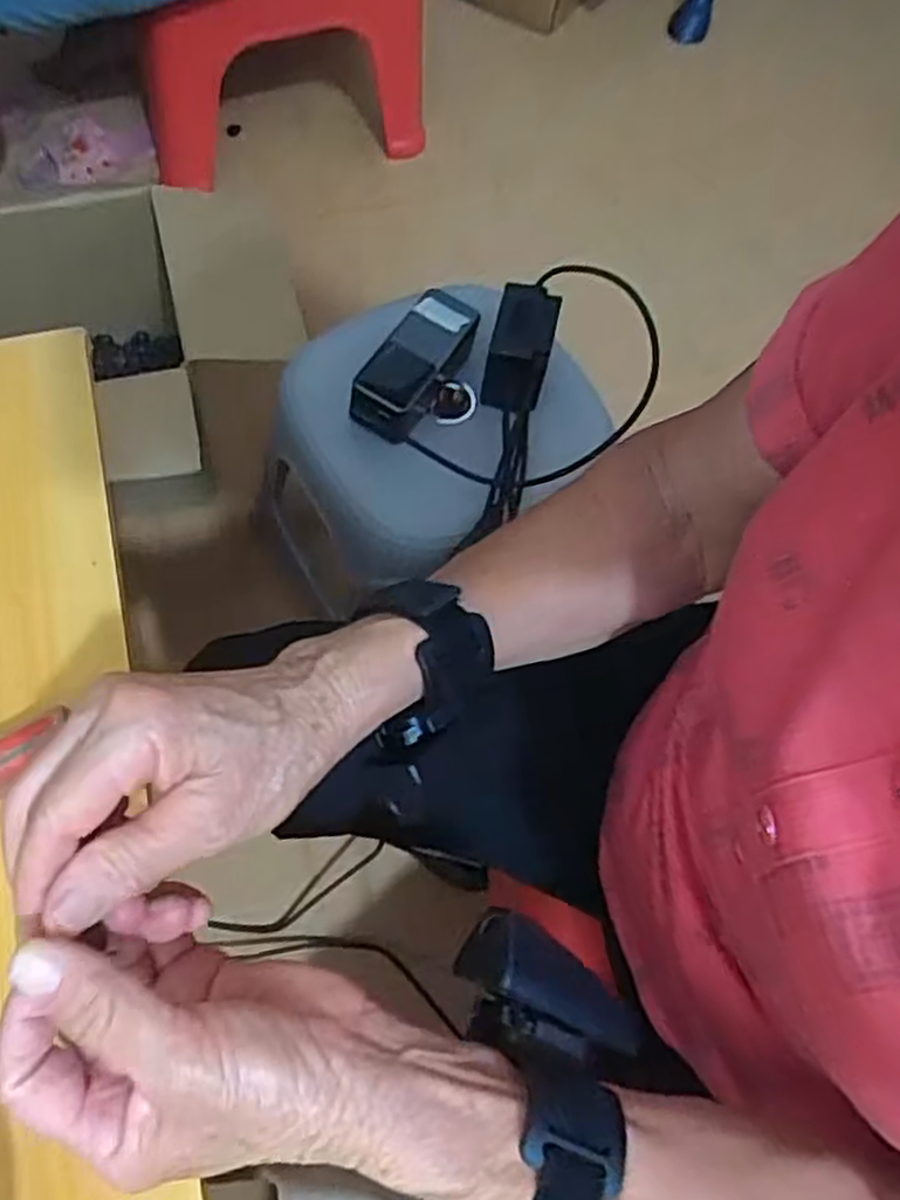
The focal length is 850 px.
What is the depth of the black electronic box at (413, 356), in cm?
72.3
